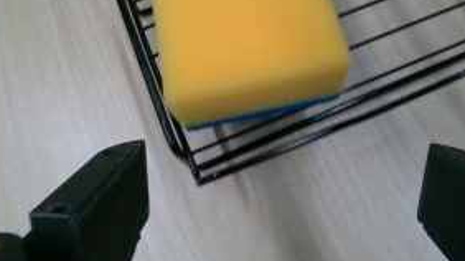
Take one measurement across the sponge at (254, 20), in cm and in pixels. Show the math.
Actual span ≈ 6.8 cm
Edge pixels: (158, 32), (333, 11)
Apparent span = sqrt((333 - 158)^2 + (32 - 11)^2) = 176 px
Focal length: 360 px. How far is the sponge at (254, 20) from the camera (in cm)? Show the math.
Distance from the camera = focal length * actual span / apparent span = 360 * 6.8 / 176 = 13.9 cm
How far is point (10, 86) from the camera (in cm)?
21.4
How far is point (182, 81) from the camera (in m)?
0.131
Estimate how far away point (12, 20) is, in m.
0.229
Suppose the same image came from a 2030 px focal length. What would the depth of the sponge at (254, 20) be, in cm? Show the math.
Distance from the camera = focal length * actual span / apparent span = 2030 * 6.8 / 176 = 78.4 cm
